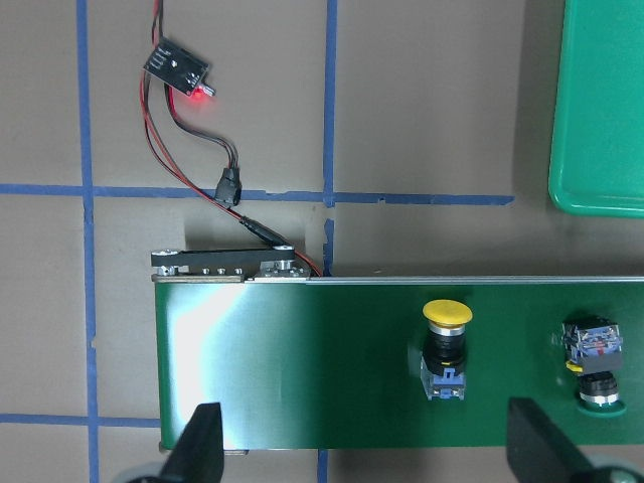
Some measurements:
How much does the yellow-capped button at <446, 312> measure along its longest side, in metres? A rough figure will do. about 0.04 metres
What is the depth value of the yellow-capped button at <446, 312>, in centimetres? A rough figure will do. about 39 centimetres
